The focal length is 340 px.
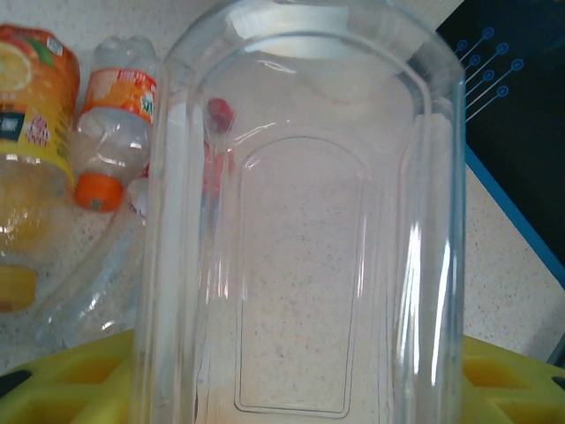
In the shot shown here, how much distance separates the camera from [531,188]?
57.2 cm

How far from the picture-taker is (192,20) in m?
0.44

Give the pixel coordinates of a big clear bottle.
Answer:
[300,265]

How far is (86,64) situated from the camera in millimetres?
332

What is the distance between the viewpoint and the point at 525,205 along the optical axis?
58.3cm

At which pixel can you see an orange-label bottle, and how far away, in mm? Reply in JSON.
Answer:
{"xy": [30, 115], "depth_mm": 218}

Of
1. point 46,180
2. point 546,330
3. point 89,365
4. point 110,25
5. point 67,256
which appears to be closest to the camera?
point 89,365

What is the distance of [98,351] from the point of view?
0.230ft

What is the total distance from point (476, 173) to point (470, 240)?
0.17 metres

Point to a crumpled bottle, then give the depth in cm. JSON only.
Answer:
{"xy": [110, 150], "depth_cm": 25.3}

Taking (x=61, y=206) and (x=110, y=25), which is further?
(x=110, y=25)

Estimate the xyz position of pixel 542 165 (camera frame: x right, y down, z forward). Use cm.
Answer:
(42.2, -7.4, 55.2)

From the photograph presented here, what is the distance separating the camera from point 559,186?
21.34 inches

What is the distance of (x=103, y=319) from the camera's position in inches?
9.08

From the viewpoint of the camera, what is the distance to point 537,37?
1.708 ft

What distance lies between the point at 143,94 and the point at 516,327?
1.581 feet

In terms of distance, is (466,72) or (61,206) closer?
(61,206)

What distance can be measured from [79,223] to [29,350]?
90 mm

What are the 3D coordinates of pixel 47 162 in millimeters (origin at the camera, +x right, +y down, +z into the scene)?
(-144, -30, 208)

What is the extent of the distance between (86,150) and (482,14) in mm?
641
